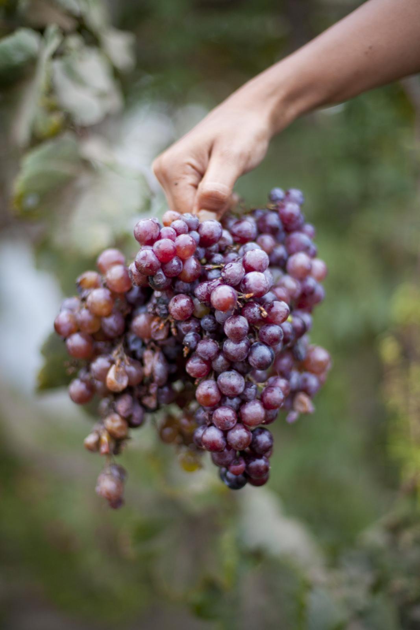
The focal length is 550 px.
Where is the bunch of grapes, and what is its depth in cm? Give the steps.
Position in the image: (201, 337)
Edges: (97, 491), (302, 193)
Apparent span = √((302 - 97)² + (491 - 193)²) = 362 px
True span ≈ 23.2 cm
Depth = focal length × true span / apparent span = 550 × 23.2 / 362 = 35.2 cm
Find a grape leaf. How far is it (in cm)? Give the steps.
Position in the image: (45, 174)
Edges: (17, 211), (73, 137)
Apparent span = √((73 - 17)² + (211 - 137)²) = 93 px
True span ≈ 8.6 cm
Depth = focal length × true span / apparent span = 550 × 8.6 / 93 = 50.9 cm
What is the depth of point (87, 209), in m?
0.52
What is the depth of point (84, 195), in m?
0.53
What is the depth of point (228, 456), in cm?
33.2
